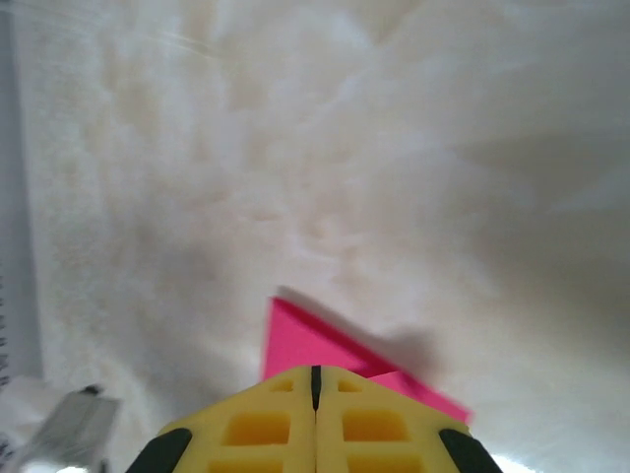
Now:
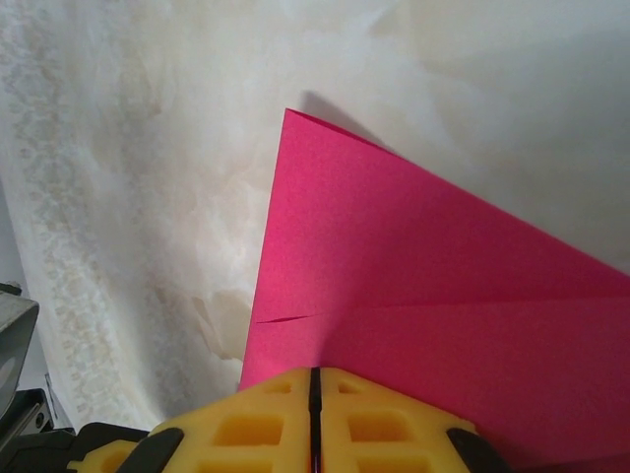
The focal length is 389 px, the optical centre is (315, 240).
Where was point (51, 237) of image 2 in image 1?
[91, 338]
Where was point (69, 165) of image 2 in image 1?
[126, 289]
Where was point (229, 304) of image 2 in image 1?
hidden
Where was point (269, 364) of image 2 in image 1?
hidden
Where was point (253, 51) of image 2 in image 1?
[276, 268]
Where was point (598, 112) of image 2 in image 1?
[406, 331]
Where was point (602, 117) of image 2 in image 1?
[407, 333]
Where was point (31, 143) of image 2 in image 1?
[87, 265]
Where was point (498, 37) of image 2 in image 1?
[375, 297]
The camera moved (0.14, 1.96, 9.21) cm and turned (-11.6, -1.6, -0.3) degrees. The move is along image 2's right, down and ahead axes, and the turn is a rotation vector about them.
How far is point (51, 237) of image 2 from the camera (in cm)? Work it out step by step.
Same point in image 1: (91, 338)
Lens distortion: small
With the camera's turn undone = (91, 338) rotated by (11.6, 1.6, 0.3) degrees = (111, 255)
Disparity in x = 111 − 51 = 60 px
Pixels from centre = 111 − 315 = -204 px
Depth = (focal length × move right − pixels from centre × move ahead) ÷ disparity = (389 × 0.14 − (-204) × 9.21) ÷ 60 = (54.46 − (-1878.84)) ÷ 60 = 1933.3 ÷ 60 = 32.2 cm
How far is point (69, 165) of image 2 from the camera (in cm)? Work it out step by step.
Same point in image 1: (126, 289)
Lens distortion: small
With the camera's turn undone = (126, 289) rotated by (11.6, 1.6, 0.3) degrees = (140, 209)
Disparity in x = 140 − 69 = 71 px
Pixels from centre = 140 − 315 = -175 px
Depth = (focal length × move right − pixels from centre × move ahead) ÷ disparity = (389 × 0.14 − (-175) × 9.21) ÷ 71 = (54.46 − (-1611.75)) ÷ 71 = 1666.21 ÷ 71 = 23.5 cm
